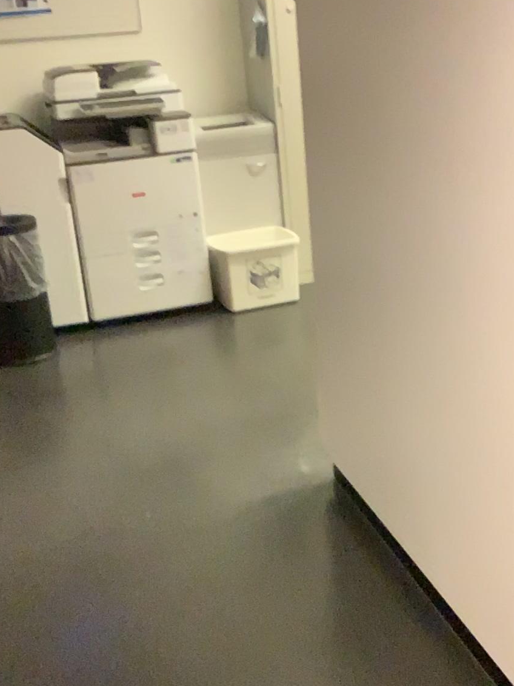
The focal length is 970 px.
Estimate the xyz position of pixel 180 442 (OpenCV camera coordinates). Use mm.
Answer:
(-260, 342, 3364)

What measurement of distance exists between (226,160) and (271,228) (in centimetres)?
40

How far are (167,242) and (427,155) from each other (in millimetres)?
2750

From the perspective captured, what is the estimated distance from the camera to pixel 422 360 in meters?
2.11

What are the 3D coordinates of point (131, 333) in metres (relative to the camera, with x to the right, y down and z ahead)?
(-0.57, -0.04, 4.50)

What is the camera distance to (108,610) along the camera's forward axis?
2.45 meters

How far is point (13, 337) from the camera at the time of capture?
4.31 m

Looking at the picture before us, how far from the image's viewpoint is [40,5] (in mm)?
4710

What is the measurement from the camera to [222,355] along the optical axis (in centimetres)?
414

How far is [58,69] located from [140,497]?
2637 millimetres

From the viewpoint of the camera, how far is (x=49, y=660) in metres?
2.29

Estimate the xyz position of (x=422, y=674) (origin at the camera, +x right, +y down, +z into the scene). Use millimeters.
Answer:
(362, 727, 2112)

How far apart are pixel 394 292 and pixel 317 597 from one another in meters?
0.81

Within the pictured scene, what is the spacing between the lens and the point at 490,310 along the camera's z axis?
176 cm

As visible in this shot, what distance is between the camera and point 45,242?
14.5 ft

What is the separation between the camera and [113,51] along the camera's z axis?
4.91 m

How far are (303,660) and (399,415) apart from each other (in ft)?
1.98
